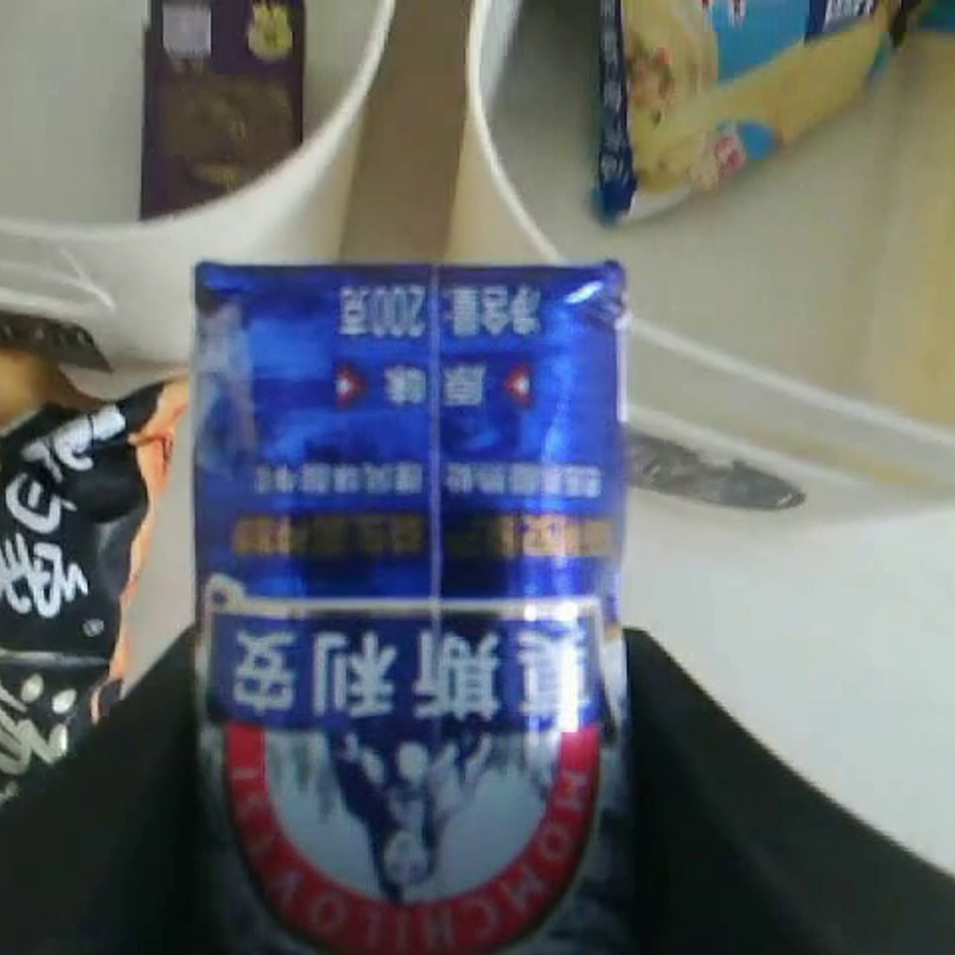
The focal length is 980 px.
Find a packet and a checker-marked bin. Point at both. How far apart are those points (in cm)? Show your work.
Packet: pixel (412, 468), depth: about 8.6 cm
Checker-marked bin: pixel (952, 406), depth: about 30.1 cm
Gap across the image: about 16.2 cm
Depth gap = 30.1 - 8.6 = 21.5 cm
Distance = sqrt(gap across the image^2 + depth gap^2) = sqrt(16.2^2 + 21.5^2) = 26.9 cm
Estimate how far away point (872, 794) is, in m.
0.309
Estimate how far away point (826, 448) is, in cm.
21.0
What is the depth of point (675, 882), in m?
0.082
